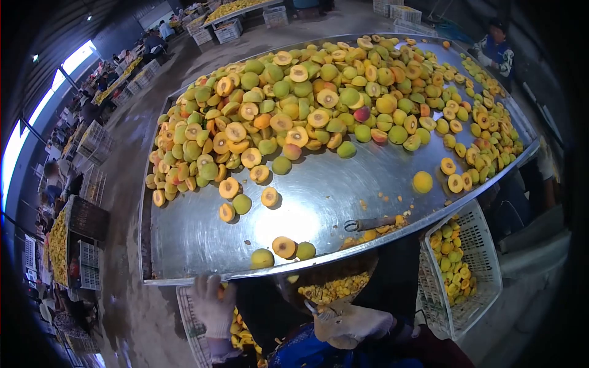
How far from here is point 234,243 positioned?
539 mm

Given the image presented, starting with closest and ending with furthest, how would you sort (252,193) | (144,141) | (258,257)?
(258,257) < (252,193) < (144,141)

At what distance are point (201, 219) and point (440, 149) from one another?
2.923 feet

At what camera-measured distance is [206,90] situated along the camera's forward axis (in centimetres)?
53.9

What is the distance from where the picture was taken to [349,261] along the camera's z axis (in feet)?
2.307

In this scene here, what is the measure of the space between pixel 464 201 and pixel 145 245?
1161 millimetres

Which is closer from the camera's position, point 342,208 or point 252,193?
point 342,208

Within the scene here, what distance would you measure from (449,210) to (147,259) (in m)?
1.073

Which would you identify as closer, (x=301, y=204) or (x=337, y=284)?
(x=301, y=204)

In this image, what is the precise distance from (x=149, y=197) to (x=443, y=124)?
1.278 metres

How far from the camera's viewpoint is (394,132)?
1.804 ft

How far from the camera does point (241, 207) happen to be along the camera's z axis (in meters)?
0.564

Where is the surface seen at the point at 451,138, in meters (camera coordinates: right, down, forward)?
(0.604, -0.163, 0.490)

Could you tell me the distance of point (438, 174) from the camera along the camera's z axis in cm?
48.3

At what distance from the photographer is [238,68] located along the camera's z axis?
0.681m

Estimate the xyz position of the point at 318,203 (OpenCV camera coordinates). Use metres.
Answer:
(0.086, 0.061, 0.536)

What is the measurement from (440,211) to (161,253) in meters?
0.960

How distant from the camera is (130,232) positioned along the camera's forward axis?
1.177m

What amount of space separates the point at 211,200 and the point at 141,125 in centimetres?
231.5

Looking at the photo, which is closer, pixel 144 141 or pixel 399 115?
pixel 399 115

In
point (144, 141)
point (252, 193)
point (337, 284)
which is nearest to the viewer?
point (252, 193)

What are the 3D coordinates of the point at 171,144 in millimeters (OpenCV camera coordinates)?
(-470, -150, 636)

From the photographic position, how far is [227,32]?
2.164 m
